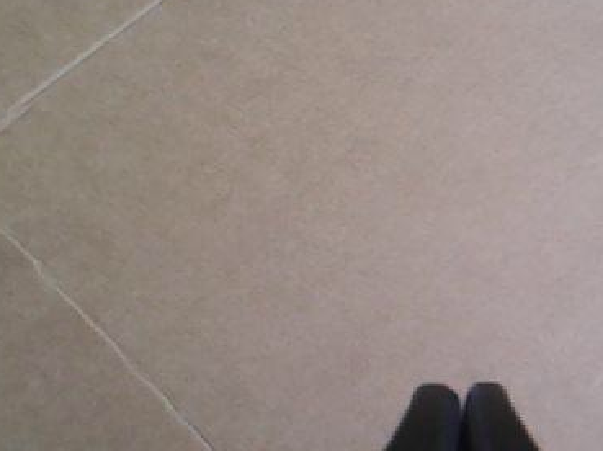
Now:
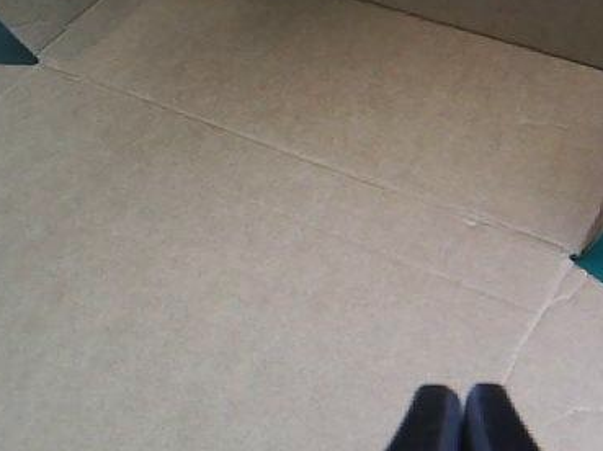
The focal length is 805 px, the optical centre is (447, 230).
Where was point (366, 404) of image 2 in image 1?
[338, 314]
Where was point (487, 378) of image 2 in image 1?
[471, 296]
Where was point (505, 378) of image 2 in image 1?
[490, 298]
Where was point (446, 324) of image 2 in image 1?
[431, 230]
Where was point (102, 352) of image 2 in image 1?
[39, 225]
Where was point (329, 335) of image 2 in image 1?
[300, 231]
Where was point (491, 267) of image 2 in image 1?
[485, 166]
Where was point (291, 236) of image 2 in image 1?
[260, 103]
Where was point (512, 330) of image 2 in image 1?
[502, 244]
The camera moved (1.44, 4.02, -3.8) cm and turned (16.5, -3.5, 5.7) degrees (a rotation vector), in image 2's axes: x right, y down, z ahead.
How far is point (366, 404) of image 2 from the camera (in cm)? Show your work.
Same point in image 1: (338, 314)
Lens distortion: small
Without the rotation = (338, 314) rotated by (-16.5, 3.5, -5.7) degrees = (403, 570)
Disparity in y = 570 - 404 = 166 px
Pixels from centre = 570 - 230 = 340 px
Depth = (focal length * move down - pixels from centre * move ahead) / disparity = (805 * 4.02 - 340 * (-3.8)) / 166 = (3236.1 - (-1292)) / 166 = 4528.1 / 166 = 27.3 cm
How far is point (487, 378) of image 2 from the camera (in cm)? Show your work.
Same point in image 1: (471, 296)
Lens distortion: small
Without the rotation = (471, 296) rotated by (-16.5, 3.5, -5.7) degrees = (543, 537)
Disparity in y = 537 - 378 = 159 px
Pixels from centre = 537 - 230 = 307 px
Depth = (focal length * move down - pixels from centre * move ahead) / disparity = (805 * 4.02 - 307 * (-3.8)) / 159 = (3236.1 - (-1166.6)) / 159 = 4402.7 / 159 = 27.7 cm
